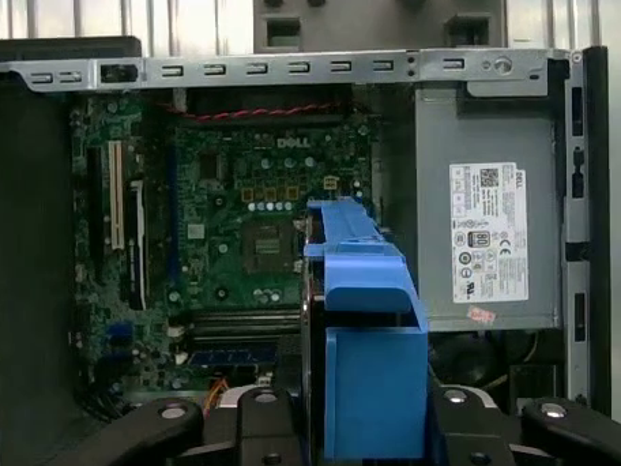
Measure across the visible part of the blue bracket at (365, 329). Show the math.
Real size ≈ 2.2 cm
Opposite edges: (325, 333), (427, 324)
Size in pixels = sqrt((427 - 325)^2 + (333 - 324)^2) = 102 px
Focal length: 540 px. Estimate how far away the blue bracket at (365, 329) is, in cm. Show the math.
Distance = focal length * real size / size in pixels = 540 * 2.2 / 102 = 11.6 cm
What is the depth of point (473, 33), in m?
0.431
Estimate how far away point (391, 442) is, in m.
0.109
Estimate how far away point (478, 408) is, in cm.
11.0
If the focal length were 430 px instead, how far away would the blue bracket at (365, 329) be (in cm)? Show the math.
Distance = focal length * real size / size in pixels = 430 * 2.2 / 102 = 9.3 cm
